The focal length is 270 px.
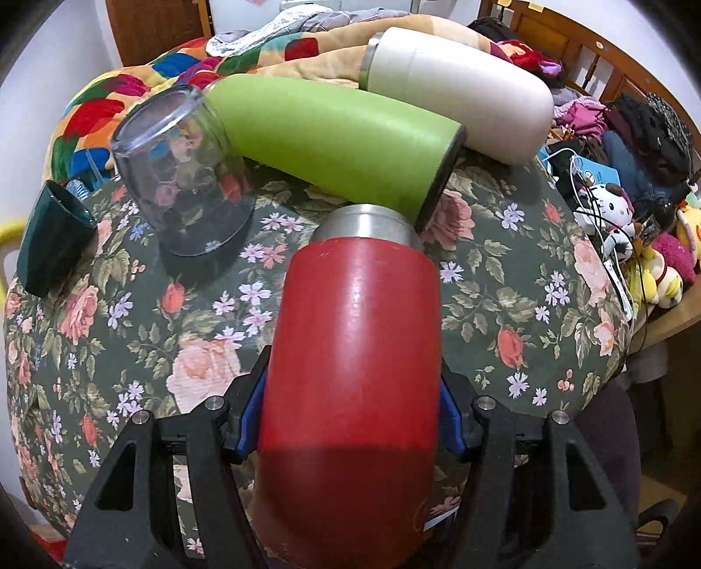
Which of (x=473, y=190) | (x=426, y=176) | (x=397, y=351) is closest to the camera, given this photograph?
(x=397, y=351)

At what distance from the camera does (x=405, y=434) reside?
6.4 cm

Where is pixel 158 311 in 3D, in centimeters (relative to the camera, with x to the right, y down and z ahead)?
(-11.4, 1.8, 12.9)

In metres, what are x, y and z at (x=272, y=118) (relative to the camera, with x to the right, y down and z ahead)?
(-0.043, -0.089, 0.123)

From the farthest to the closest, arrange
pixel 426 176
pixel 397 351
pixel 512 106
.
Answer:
pixel 512 106 > pixel 426 176 > pixel 397 351

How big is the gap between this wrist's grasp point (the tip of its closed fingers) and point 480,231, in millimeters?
109

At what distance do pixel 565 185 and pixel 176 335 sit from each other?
0.648m

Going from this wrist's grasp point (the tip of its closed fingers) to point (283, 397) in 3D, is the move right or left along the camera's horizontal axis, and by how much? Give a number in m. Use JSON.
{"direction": "left", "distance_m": 0.019}

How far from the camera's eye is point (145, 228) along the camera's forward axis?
15.2cm

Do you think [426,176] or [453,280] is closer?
[426,176]

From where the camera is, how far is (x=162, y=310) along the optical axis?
0.130 m

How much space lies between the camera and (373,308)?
75 mm

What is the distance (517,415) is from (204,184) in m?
0.163

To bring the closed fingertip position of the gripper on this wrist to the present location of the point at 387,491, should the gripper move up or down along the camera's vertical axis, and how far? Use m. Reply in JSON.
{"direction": "down", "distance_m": 0.020}

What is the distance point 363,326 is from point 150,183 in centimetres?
11.5

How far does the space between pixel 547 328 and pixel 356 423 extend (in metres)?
0.137

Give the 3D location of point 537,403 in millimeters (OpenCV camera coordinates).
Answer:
(104, 68, 113)

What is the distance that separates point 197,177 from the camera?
10.9cm

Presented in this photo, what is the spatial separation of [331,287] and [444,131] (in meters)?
0.085

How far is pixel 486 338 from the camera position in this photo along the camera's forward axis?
0.129 metres

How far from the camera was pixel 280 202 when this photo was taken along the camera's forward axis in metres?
0.160

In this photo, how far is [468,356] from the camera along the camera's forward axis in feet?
0.410

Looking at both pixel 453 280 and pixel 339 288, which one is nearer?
pixel 339 288

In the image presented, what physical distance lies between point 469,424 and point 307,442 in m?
0.047

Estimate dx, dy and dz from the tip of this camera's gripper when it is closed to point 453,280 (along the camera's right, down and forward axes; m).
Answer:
(0.057, -0.036, 0.011)

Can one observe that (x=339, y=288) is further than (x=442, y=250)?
No

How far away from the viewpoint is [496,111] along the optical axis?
131 mm
